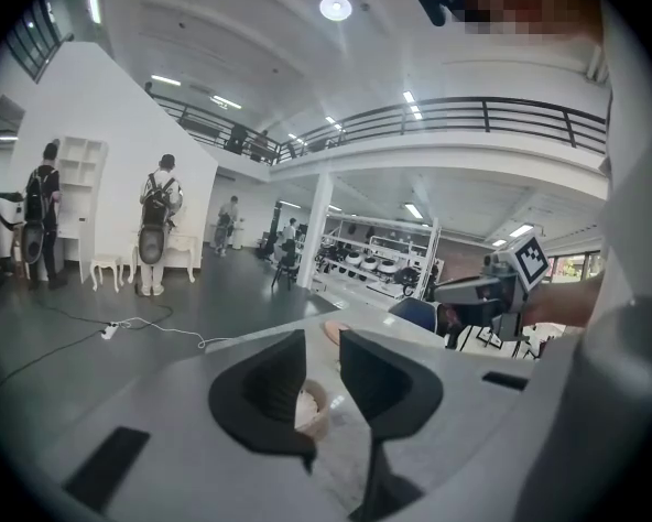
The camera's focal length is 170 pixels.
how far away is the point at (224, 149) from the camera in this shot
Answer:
3.62 metres.
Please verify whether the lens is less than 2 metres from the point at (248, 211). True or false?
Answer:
False.
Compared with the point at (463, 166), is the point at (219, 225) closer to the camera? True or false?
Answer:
False.
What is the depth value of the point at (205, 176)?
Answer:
2.28 metres.
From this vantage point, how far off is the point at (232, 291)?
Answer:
2.47 metres.
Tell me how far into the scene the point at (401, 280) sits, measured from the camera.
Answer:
2.20 metres.
